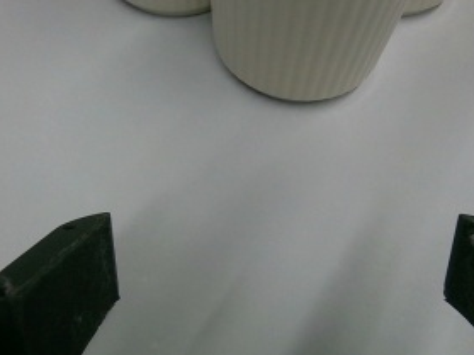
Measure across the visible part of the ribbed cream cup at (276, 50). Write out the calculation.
Actual span ≈ 7.4 cm
Edge pixels: (218, 50), (381, 50)
Span in the image = 381 − 218 = 163 px
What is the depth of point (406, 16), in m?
0.212
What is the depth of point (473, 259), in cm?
8.1
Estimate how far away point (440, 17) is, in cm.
21.4
